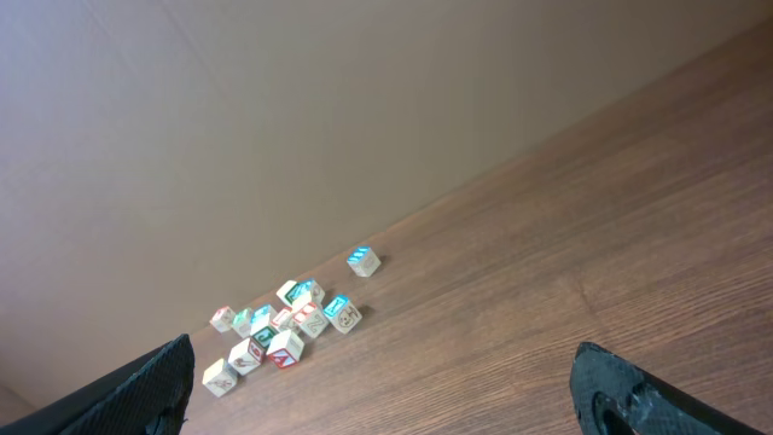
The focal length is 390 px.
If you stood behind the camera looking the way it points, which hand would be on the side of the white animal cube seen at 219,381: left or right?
left

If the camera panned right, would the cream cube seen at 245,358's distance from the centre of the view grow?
yes

